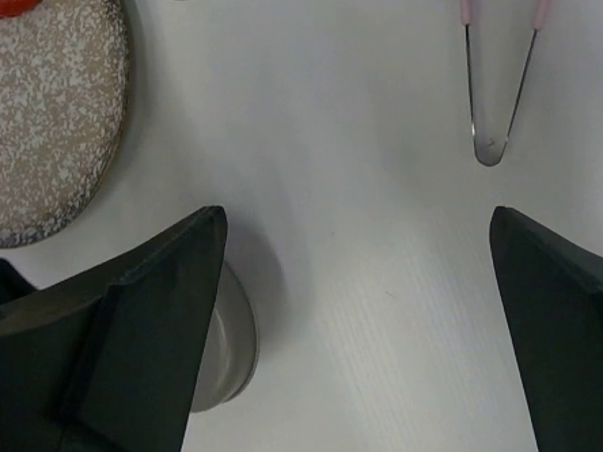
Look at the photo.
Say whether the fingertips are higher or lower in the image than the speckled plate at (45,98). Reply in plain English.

The fingertips are lower in the image.

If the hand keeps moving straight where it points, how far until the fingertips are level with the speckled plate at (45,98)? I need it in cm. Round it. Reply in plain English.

The speckled plate at (45,98) lies ahead of the gripper tips, along the gripper axis, by 22 centimeters.

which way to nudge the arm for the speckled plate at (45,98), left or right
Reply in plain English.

Relative to the gripper, the speckled plate at (45,98) is on the left.

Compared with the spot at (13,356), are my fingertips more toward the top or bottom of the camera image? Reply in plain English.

The fingertips are nearer the top of the camera image than the spot at (13,356).

